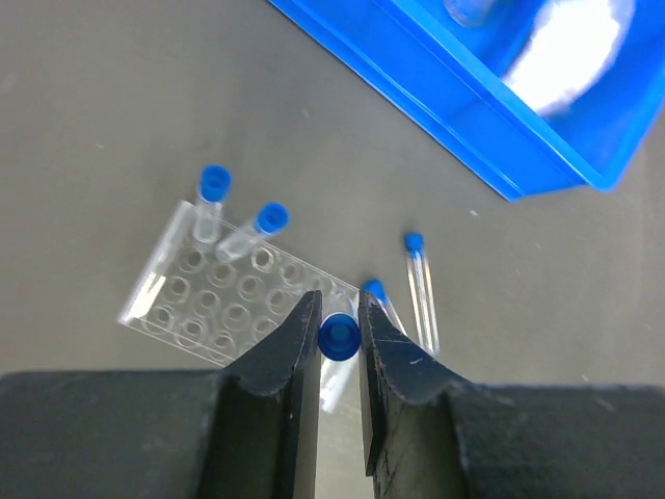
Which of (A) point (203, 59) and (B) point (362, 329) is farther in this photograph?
(A) point (203, 59)

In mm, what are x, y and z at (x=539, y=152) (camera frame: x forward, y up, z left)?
(245, 60, -123)

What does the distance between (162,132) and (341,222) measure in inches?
5.08

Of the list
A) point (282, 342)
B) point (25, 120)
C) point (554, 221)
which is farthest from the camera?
point (554, 221)

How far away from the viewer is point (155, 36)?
255 millimetres

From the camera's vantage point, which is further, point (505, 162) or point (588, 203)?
point (588, 203)

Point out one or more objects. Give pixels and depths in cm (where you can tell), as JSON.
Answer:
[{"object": "clear tube rack", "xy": [197, 307]}, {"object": "blue-capped test tube", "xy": [339, 337], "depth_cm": 12.2}, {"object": "desk", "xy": [104, 125], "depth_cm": 24.7}]

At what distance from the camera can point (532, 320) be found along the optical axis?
32.0 cm

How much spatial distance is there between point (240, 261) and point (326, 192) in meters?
0.075

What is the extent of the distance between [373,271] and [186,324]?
0.423 feet

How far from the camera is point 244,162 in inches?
10.52

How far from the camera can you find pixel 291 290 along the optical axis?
0.891 feet

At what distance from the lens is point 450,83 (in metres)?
0.240

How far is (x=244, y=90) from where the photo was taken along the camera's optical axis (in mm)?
268

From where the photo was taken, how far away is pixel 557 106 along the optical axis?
11.45 inches

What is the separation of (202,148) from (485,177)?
0.203 metres

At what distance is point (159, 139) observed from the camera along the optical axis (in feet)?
0.835

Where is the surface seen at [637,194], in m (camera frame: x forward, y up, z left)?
(0.348, 0.048, -0.260)
